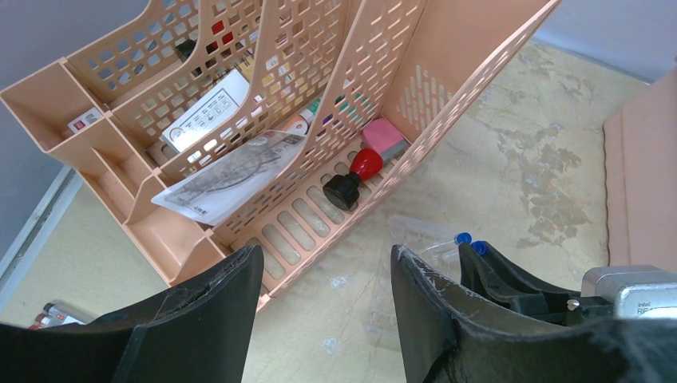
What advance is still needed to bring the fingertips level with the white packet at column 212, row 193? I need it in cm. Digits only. 12.9
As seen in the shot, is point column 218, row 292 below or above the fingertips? below
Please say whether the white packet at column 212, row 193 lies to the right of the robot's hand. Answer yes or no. no
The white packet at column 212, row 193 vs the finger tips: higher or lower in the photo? higher
